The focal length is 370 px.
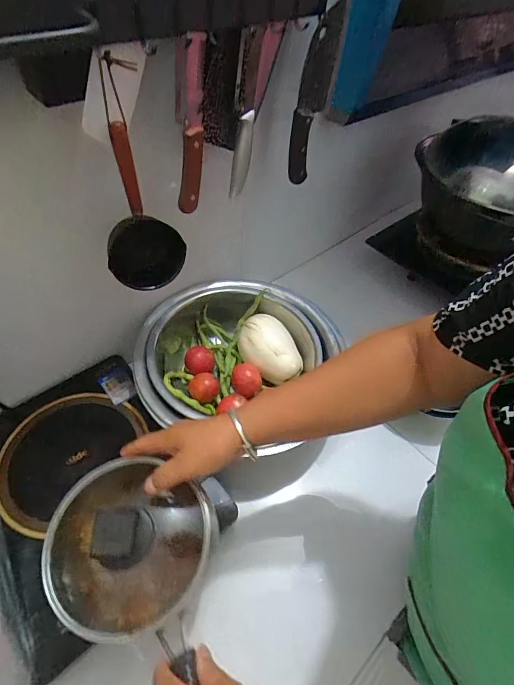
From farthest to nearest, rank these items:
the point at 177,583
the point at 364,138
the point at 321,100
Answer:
the point at 364,138
the point at 321,100
the point at 177,583

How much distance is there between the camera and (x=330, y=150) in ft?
2.339

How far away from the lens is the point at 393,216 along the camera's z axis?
1139mm

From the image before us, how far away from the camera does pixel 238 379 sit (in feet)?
2.097

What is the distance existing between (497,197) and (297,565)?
0.707 metres

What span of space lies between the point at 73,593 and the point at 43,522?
129 mm

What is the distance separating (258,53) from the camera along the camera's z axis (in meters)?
0.445

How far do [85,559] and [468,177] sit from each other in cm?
85.0

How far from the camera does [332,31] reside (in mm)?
463

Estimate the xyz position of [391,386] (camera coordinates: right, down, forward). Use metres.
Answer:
(0.130, 0.042, 0.359)

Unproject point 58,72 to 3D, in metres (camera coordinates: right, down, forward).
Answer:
(-0.179, -0.244, 0.337)

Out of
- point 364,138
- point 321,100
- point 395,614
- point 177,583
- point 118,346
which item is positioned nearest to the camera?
point 177,583

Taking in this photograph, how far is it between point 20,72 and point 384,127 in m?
0.662

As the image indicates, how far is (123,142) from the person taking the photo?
399 millimetres

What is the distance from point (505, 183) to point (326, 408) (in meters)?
0.603

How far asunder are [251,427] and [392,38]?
2.028 feet

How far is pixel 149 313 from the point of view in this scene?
0.640 meters

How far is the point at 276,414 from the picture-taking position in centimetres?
37.0

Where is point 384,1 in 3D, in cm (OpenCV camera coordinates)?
(16.7, -44.6, 48.7)

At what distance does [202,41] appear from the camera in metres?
0.394

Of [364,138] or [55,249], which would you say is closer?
[55,249]

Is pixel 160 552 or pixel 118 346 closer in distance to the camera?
pixel 160 552

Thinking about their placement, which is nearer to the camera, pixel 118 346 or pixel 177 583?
pixel 177 583
